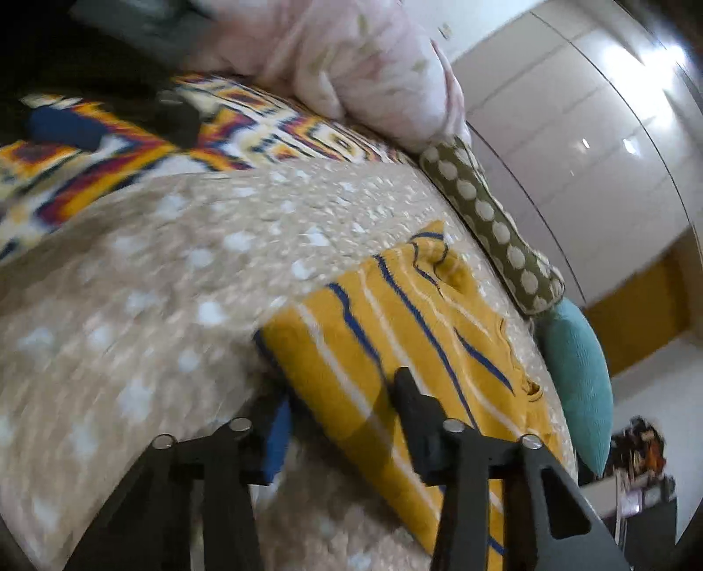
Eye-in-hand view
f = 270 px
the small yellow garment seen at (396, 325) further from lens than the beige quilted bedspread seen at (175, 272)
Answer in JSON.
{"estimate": true}
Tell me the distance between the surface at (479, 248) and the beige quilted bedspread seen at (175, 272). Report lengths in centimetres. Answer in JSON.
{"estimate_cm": 50.1}
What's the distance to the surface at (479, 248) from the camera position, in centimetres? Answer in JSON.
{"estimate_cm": 46.8}
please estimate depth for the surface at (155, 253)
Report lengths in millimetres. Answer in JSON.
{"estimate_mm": 99}
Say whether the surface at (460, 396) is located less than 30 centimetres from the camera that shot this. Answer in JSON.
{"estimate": true}
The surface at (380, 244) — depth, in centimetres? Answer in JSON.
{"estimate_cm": 23.0}
